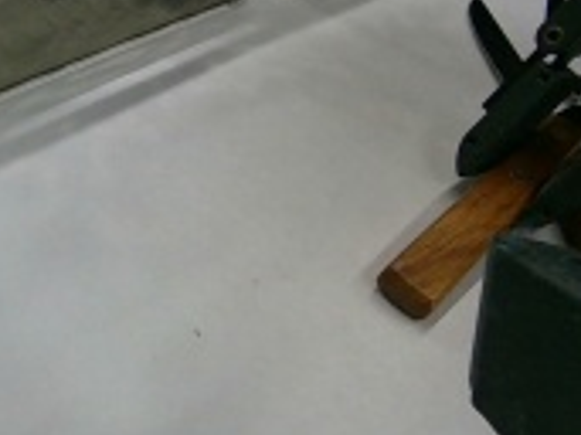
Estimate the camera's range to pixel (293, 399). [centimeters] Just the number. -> 17.4
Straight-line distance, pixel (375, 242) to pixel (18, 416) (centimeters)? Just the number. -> 11.5
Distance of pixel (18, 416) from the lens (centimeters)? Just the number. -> 14.7
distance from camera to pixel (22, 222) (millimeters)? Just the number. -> 183
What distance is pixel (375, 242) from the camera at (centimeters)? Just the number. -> 22.2
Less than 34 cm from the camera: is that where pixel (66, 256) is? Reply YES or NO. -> YES.
